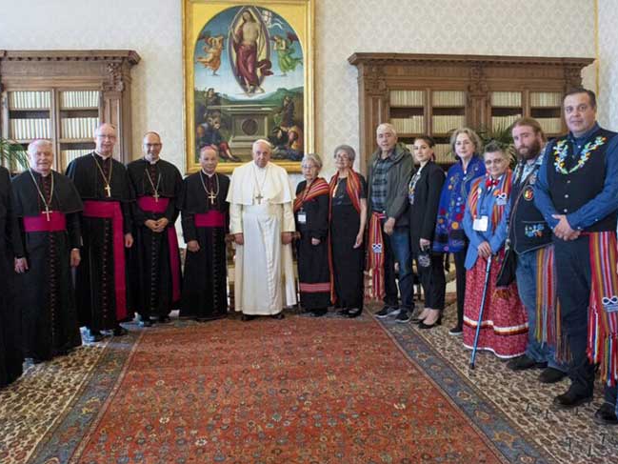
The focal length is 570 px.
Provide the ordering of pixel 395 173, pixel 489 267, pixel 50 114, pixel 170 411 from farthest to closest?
1. pixel 50 114
2. pixel 395 173
3. pixel 489 267
4. pixel 170 411

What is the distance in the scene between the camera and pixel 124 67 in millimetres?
6897

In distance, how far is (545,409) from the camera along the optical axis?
292cm

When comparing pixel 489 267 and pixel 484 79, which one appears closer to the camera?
pixel 489 267

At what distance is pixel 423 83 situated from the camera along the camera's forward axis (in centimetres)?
710

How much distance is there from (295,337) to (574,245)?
2.35 m

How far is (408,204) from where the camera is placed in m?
4.81

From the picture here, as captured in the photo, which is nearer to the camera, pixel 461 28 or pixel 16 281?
pixel 16 281

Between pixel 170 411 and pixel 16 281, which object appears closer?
pixel 170 411

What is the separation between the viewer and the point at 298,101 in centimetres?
728

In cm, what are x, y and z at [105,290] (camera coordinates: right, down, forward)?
(-164, 47, 473)

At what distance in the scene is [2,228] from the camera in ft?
11.6

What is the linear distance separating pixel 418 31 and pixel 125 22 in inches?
144

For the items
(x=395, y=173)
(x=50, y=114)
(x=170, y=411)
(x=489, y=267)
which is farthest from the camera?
(x=50, y=114)

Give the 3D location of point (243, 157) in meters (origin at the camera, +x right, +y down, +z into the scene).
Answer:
(-0.82, -0.93, 7.24)

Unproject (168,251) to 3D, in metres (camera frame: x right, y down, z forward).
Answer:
(-1.26, 0.17, 5.25)

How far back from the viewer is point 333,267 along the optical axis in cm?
536

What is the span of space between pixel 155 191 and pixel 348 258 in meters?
1.82

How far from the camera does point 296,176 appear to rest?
7.45 meters

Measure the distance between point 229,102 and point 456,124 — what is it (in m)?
2.89

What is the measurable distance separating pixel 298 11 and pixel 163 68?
1.82 meters

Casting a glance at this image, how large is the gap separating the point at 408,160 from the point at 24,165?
12.5ft

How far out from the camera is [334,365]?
3784 millimetres
